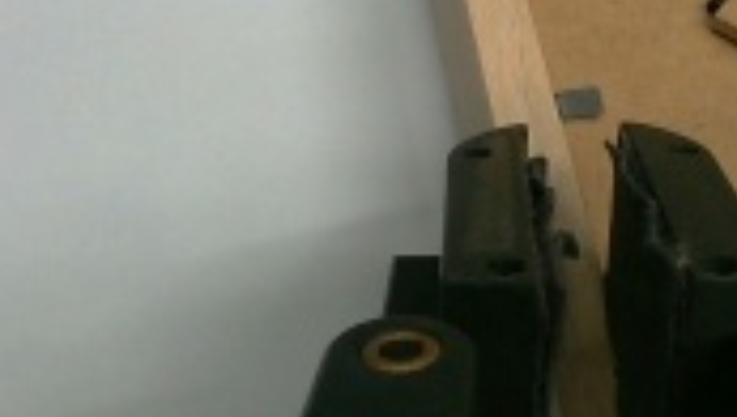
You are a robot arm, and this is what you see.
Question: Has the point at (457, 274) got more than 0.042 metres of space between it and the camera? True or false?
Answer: true

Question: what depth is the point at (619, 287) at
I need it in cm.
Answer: 8.8 centimetres

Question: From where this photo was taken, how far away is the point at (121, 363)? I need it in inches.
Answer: 5.3 inches

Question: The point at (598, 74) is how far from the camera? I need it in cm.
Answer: 11.8 centimetres

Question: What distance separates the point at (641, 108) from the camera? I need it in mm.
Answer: 113 millimetres

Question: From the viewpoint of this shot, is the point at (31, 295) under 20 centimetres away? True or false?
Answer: true

